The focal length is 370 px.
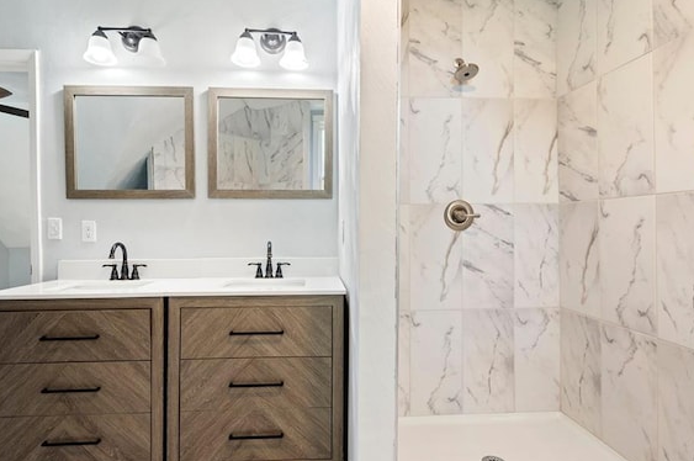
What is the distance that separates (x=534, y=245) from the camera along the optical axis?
2.10 m

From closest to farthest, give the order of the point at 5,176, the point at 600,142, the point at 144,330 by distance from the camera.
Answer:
the point at 144,330, the point at 600,142, the point at 5,176

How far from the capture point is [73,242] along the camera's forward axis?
201 centimetres

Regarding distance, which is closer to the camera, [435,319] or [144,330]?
[144,330]

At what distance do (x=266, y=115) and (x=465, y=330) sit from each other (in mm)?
1648

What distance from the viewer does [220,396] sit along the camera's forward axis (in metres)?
1.54

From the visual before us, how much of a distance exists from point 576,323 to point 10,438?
8.77ft

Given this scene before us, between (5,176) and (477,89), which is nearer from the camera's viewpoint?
(477,89)

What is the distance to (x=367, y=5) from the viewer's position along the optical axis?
1.21 metres

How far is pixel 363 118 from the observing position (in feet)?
4.03

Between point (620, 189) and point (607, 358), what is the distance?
79 cm

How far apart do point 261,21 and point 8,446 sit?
7.82 feet

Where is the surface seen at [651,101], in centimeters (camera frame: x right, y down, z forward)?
(124, -53, 158)

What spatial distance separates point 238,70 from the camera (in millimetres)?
2103

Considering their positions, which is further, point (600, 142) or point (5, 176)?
point (5, 176)

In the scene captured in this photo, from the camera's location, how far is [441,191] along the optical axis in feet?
6.73

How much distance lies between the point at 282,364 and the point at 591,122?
1.87m

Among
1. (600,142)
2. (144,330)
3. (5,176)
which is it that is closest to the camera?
(144,330)

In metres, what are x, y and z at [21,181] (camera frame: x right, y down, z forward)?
(-4.07, -0.61, 4.44)

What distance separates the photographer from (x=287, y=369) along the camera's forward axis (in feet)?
5.18

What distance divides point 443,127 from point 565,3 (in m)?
0.92

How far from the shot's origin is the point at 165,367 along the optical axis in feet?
5.03

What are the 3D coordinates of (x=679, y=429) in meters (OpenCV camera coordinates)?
(1.25, 0.75, 1.43)
